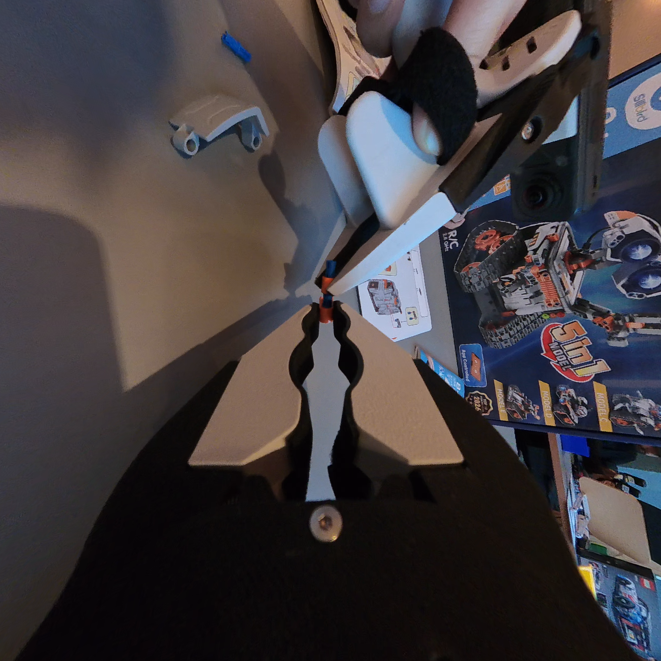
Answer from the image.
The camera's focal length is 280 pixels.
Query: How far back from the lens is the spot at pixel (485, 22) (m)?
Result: The camera is 0.091 meters from the spot at pixel (485, 22).
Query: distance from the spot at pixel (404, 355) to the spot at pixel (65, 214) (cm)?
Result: I get 12.6 centimeters.
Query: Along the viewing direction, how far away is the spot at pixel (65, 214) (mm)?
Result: 95 millimeters.
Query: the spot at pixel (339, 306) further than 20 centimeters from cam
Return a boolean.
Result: false
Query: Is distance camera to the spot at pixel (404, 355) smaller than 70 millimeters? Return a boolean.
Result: false
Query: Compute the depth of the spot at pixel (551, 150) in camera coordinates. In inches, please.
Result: Its depth is about 6.3 inches.
